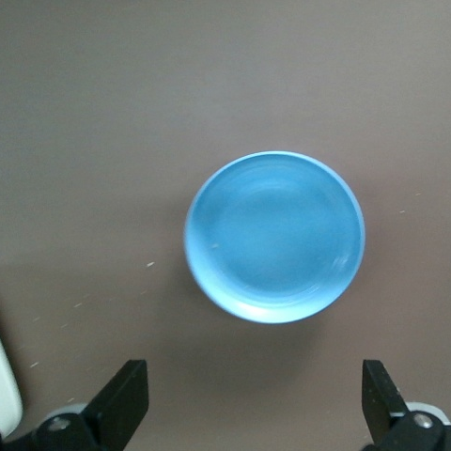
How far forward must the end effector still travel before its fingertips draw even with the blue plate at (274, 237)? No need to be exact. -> about 10 in
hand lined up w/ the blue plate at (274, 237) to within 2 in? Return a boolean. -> true
